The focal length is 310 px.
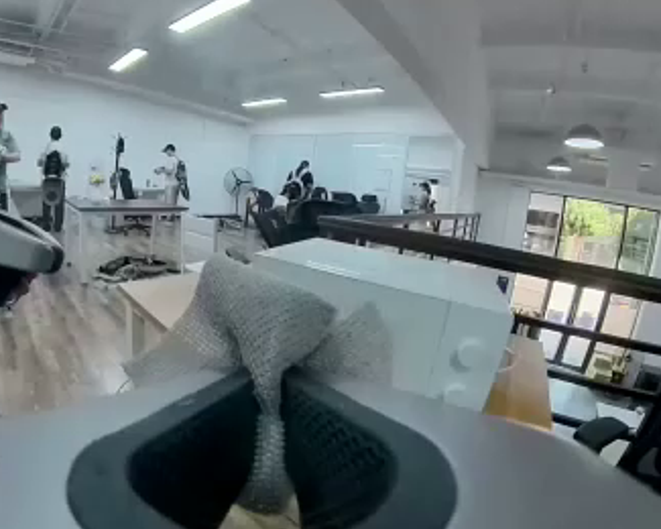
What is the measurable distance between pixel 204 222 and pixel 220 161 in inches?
210.52

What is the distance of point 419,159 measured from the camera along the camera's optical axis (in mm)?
5670

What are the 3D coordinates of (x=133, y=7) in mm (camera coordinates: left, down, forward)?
(2789, -3747, 2970)

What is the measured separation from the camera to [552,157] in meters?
6.018

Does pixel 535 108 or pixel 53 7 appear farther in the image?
pixel 535 108

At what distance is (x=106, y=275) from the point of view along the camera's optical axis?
2635 mm

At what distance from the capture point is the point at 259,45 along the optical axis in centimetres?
456.4

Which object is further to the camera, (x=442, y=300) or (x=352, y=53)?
(x=352, y=53)

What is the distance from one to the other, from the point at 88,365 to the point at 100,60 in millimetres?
5717

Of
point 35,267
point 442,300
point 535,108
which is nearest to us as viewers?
point 35,267

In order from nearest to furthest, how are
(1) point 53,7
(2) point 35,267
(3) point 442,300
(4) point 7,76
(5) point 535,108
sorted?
(2) point 35,267, (3) point 442,300, (1) point 53,7, (4) point 7,76, (5) point 535,108

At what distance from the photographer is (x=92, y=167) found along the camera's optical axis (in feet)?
15.087

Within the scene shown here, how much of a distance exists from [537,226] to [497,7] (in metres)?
5.303

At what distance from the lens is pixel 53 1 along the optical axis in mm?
2151

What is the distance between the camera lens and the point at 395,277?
0.557 meters

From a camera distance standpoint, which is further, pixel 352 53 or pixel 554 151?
pixel 554 151

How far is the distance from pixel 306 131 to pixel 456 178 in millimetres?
3193

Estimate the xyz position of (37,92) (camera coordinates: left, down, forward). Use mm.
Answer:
(5109, -2928, 3404)

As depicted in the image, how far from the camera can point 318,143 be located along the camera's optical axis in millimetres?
6130

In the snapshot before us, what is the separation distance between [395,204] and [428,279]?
5547mm

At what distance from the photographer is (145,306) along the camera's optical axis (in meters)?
0.802

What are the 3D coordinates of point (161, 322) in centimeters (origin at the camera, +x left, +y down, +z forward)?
(43.9, 16.5, 74.2)

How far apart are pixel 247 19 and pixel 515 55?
4.171 metres
